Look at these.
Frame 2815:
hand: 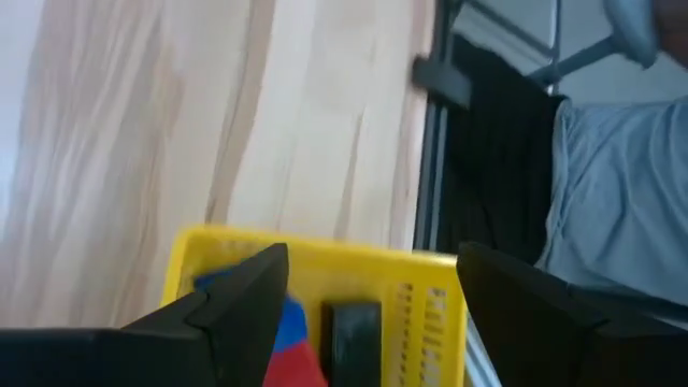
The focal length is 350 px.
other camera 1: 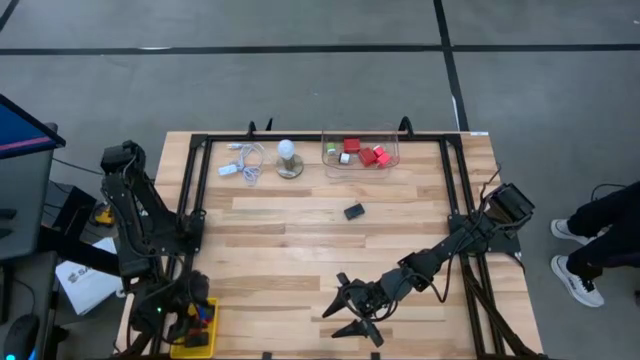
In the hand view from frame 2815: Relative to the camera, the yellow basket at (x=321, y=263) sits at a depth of 21 centimeters.
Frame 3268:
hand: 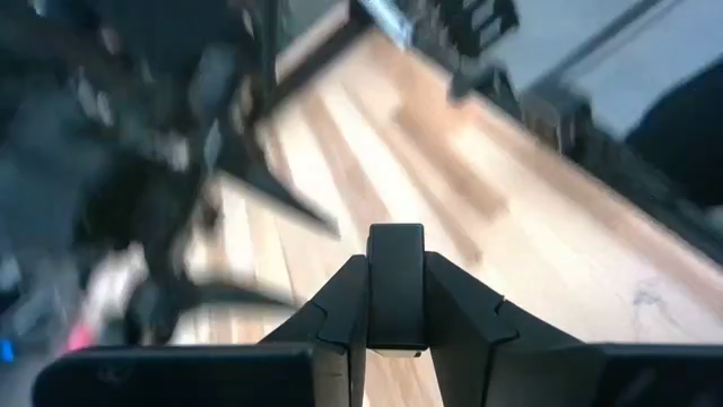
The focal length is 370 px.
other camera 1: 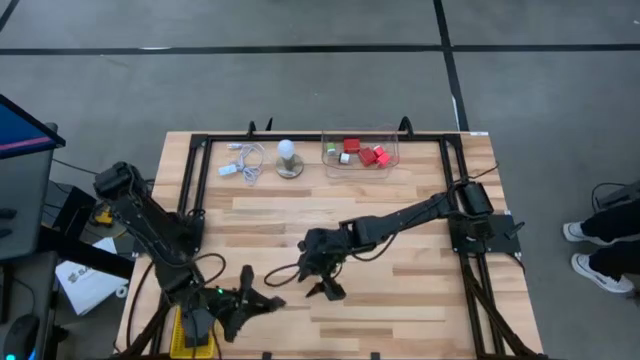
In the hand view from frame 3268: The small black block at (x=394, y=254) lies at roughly 10 centimeters from the camera.
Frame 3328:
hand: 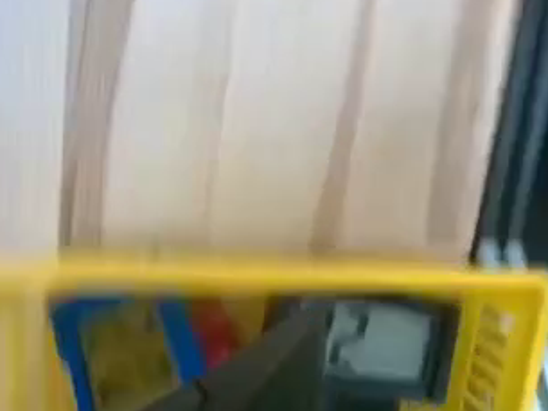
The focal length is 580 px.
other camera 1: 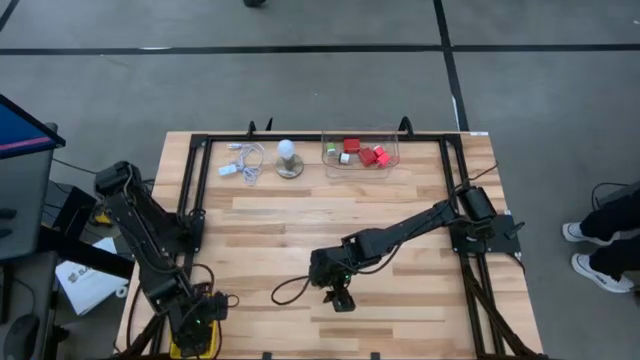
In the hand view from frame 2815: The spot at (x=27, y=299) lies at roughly 15 centimeters from the camera.
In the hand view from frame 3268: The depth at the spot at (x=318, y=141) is 56 centimeters.
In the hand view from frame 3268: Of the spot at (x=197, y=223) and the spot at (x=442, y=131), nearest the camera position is the spot at (x=197, y=223).
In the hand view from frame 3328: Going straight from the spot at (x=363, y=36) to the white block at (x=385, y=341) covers 10 centimeters.
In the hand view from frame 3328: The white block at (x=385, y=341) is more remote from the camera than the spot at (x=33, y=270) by 5 centimeters.
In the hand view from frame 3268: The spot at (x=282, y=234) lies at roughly 48 centimeters from the camera.
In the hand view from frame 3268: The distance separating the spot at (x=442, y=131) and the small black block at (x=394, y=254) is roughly 34 centimeters.
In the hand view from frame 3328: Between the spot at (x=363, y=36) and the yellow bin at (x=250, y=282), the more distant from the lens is the spot at (x=363, y=36).
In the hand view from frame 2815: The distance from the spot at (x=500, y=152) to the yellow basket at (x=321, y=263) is 57 centimeters.
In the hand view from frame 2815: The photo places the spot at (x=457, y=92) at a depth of 30 centimeters.
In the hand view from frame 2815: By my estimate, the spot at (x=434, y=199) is 28 centimeters from the camera.
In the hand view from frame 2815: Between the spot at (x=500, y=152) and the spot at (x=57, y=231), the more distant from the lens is the spot at (x=500, y=152).
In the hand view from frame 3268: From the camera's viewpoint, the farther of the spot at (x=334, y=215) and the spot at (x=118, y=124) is the spot at (x=334, y=215).
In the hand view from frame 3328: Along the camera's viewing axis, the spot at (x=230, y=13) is 19 centimeters out.
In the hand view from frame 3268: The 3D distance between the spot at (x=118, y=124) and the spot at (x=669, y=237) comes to 32 centimeters.
